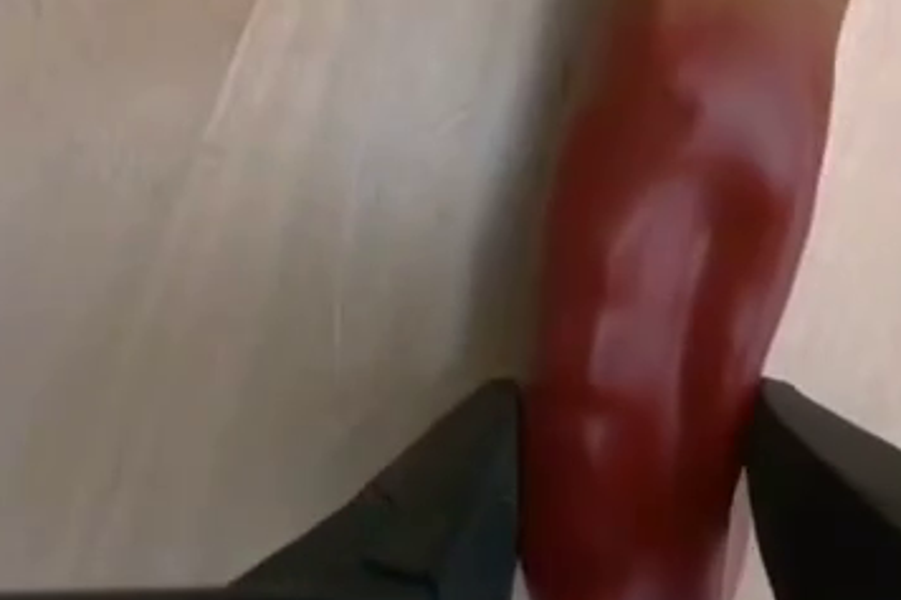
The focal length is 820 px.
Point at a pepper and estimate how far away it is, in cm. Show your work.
Location: (689, 163)
Edge pixels: (542, 253), (786, 296)
Apparent size = sqrt((786 - 542)^2 + (296 - 253)^2) = 248 px
Physical size: about 3.1 cm
Depth = focal length * physical size / apparent size = 820 * 3.1 / 248 = 10.2 cm
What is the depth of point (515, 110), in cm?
12.6
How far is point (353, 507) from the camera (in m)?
0.07
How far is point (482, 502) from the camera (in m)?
0.08
